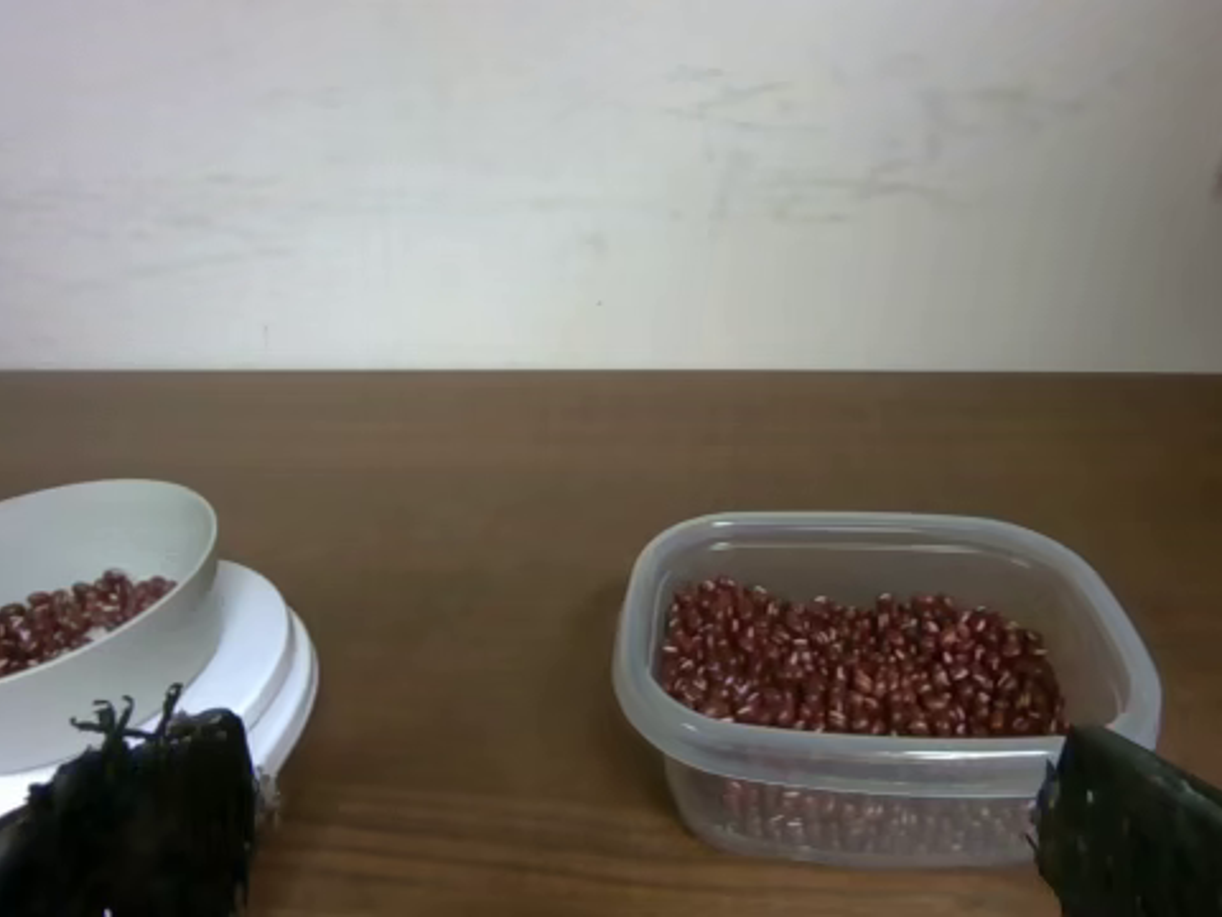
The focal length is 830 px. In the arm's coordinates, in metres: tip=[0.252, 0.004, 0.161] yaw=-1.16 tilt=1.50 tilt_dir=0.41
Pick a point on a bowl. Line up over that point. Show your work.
Bowl: pixel (36, 543)
Where the gripper would land: below the picture
Gap right in the picture ≈ -0.251 m
Gap up in the picture ≈ 0.200 m
Picture right, in the arm's axes = (cos(yaw), sin(yaw)) = (cos(-1.16), sin(-1.16)) = (0.399, -0.917)
Picture up, in the arm's axes = (-sin(yaw), cos(yaw)) = (0.917, 0.399)
Move = gap right × picture right + gap up × picture up = -0.251 × (0.399, -0.917) + 0.200 × (0.917, 0.399) = (0.083, 0.310) m
Target = tip + move = (0.252, 0.004) + (0.083, 0.310) = (0.335, 0.314) m
Distance to move = √(0.083² + 0.310²) = 0.321 m
Lined up to begin with (within 0.02 m)? 0.321 ≥ 0.02, so no
